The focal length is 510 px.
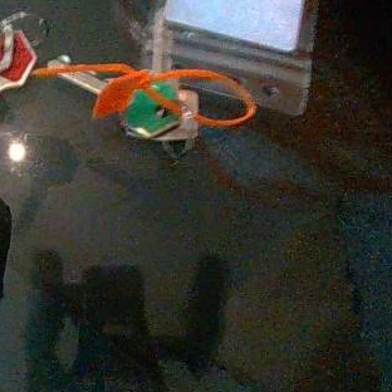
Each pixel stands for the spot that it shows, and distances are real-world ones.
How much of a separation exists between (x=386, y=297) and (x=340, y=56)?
0.12 meters

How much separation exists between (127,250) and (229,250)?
32mm

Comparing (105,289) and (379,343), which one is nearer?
(379,343)

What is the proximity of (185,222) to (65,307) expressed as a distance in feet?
0.15

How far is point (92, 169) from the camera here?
0.537 feet

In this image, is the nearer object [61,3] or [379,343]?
[379,343]

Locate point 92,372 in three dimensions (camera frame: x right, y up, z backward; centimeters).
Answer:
(-3.1, -5.3, -15.3)

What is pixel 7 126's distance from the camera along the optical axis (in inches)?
6.36

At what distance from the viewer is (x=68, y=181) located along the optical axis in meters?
0.16

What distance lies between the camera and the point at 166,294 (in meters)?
0.16

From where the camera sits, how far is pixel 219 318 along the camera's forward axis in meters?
0.16

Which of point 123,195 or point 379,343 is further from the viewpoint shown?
point 123,195

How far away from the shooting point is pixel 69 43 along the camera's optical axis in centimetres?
16.8

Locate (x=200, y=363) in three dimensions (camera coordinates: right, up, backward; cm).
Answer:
(0.1, -5.0, -15.8)

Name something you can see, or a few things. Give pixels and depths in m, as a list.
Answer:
- green tag (151, 104): 0.149 m

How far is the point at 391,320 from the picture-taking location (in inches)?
3.44

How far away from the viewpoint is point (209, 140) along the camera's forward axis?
0.554 ft

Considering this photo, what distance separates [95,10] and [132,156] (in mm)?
54
